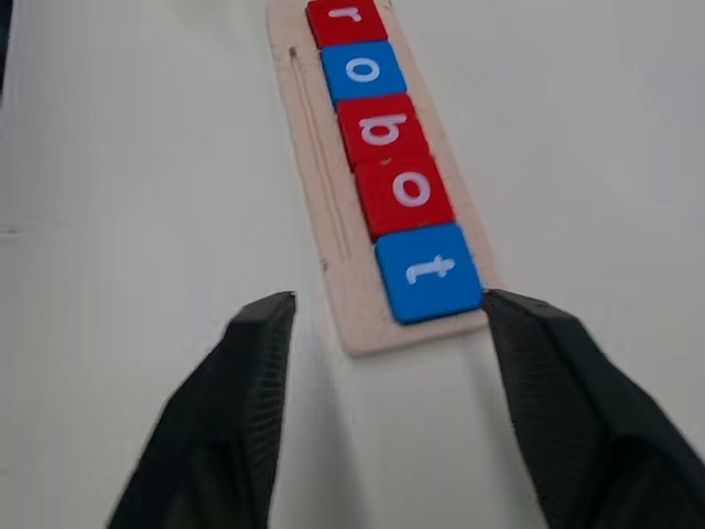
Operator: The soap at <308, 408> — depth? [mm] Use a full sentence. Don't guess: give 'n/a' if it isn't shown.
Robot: n/a
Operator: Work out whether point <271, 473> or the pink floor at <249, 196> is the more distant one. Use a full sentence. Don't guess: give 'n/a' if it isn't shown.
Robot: n/a
Operator: Guess how far the groove at <318, 157> is from the lens. [mm] Use a full sentence. Don't guess: give 'n/a' if it isn't shown.
Robot: The camera is separated from the groove at <318, 157> by 171 mm.
Operator: how far away is point <646, 279> from the camera in this shot
[mm] Use a full sentence.
Robot: In this image, the depth of point <646, 279> is roughly 166 mm.
